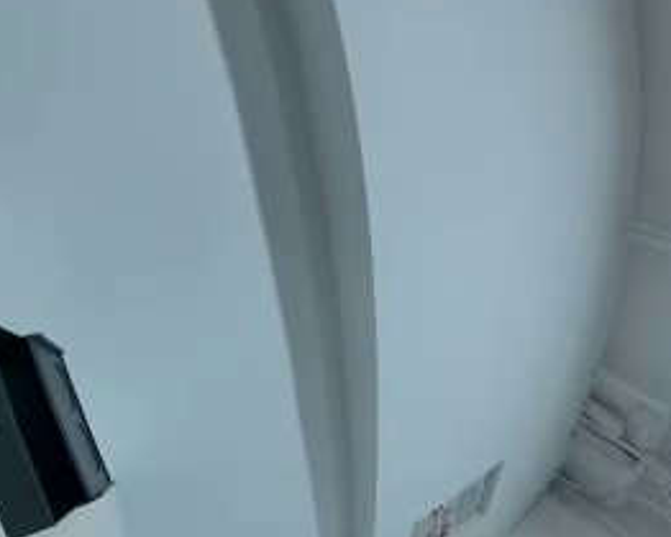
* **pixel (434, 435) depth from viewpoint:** 43.1 inches.
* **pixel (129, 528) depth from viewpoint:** 28.9 inches.
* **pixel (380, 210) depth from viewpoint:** 31.1 inches.
